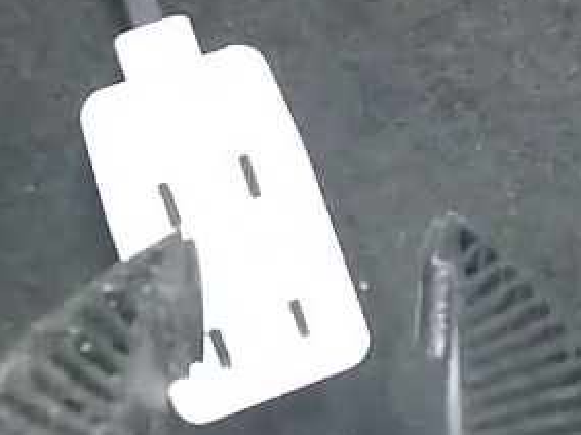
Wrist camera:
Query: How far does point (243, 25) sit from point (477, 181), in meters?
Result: 0.047 m.
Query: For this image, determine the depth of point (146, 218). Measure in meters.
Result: 0.138 m.
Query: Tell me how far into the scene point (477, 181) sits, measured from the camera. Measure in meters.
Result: 0.158 m.
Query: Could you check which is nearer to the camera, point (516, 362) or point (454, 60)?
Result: Point (516, 362).
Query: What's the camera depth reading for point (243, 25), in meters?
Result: 0.149 m.
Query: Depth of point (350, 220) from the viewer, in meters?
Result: 0.155 m.
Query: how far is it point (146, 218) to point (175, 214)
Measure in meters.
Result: 0.004 m.
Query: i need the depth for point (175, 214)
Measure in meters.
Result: 0.137 m.
